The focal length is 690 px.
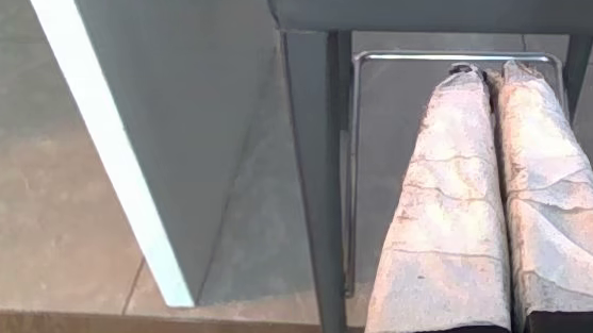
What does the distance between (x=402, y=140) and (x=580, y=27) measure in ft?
2.283

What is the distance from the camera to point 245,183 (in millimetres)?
1198

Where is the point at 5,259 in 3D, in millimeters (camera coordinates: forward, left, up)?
(1145, 429, -137)

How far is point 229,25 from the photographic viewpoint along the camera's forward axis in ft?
3.641

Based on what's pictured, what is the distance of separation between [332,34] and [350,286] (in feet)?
1.731

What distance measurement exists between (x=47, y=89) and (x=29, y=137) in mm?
128

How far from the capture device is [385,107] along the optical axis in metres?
1.289

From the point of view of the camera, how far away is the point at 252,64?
1271 millimetres

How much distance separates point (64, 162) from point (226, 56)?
36.6cm

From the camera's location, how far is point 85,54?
69.9 centimetres

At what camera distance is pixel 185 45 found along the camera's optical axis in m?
0.932

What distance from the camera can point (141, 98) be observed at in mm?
813

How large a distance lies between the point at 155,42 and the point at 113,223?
1.384 ft

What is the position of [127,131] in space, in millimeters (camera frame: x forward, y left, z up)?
(783, 176, 39)

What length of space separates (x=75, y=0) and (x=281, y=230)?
22.08 inches

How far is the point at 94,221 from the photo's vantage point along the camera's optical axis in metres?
1.175

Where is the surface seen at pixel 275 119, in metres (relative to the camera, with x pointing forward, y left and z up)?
(1.296, 0.034, 0.088)

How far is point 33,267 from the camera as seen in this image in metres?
1.126
